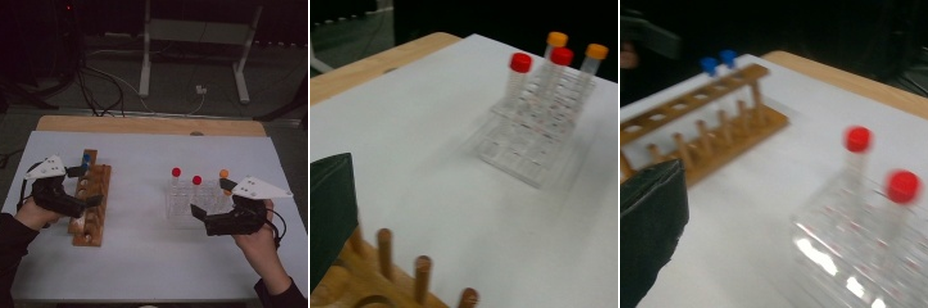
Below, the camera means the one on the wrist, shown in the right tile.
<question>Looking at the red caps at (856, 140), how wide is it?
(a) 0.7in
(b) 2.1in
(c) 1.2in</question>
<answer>a</answer>
